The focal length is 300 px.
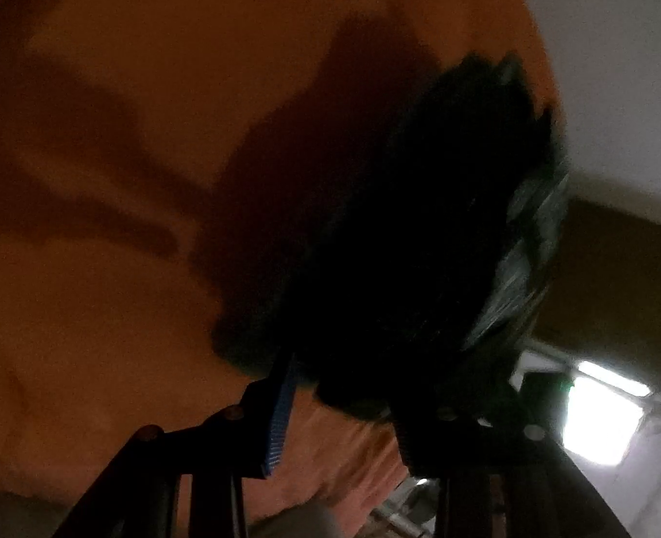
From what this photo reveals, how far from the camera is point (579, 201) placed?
75.1 cm

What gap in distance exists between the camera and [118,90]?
92 millimetres

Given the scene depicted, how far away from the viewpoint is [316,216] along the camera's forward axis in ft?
0.606

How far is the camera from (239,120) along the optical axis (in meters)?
0.136

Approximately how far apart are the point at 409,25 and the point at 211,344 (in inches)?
10.98

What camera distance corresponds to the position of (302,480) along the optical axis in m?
0.285

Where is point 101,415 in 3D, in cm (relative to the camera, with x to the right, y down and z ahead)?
(-14.1, 8.7, 12.6)

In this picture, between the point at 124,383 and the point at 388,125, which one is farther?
the point at 388,125

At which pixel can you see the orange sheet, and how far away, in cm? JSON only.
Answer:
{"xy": [149, 95], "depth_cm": 10.3}

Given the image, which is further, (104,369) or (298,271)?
(298,271)

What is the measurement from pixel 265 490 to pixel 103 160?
1.071ft

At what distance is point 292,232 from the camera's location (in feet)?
0.585

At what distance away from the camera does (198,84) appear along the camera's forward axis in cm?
11.6

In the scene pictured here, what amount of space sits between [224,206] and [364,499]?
54.8 cm

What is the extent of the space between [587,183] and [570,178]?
0.205 feet

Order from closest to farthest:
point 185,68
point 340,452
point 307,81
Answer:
point 185,68 < point 307,81 < point 340,452

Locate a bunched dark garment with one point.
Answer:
(416, 240)

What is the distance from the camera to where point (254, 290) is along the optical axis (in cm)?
17.5

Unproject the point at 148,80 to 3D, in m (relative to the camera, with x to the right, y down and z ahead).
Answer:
(-0.085, -0.088, 0.100)
